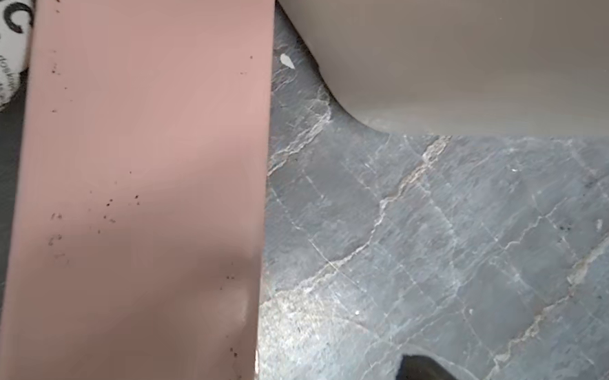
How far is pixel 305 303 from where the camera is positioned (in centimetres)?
17.1

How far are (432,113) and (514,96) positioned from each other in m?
0.03

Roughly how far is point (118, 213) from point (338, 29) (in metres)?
0.08

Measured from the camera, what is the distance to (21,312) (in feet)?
0.35

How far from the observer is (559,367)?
21.0 centimetres

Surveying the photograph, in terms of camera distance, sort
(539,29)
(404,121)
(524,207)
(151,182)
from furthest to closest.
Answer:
(524,207) > (404,121) > (151,182) > (539,29)

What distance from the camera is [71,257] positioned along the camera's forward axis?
11.1 cm

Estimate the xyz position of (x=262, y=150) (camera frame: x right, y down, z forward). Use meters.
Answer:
(-0.013, -0.011, 0.133)

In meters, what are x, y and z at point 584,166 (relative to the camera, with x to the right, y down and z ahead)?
(0.101, -0.010, 0.215)

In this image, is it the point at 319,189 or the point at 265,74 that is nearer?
the point at 265,74

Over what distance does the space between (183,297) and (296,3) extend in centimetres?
9.2

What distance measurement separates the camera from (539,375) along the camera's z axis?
0.21 metres

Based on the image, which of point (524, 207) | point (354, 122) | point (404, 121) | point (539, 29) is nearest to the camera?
point (539, 29)

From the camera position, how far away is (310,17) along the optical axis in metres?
0.15

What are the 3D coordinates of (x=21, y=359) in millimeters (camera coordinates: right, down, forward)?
(-71, 41, 107)

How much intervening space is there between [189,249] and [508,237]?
0.13 m

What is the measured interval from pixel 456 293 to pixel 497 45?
112 mm

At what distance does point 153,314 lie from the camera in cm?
12.1

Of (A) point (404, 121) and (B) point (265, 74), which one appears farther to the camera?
(A) point (404, 121)

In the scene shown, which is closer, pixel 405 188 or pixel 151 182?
pixel 151 182

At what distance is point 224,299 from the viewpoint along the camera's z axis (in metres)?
0.13

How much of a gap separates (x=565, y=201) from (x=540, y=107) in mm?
114

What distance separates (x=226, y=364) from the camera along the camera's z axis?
0.424ft
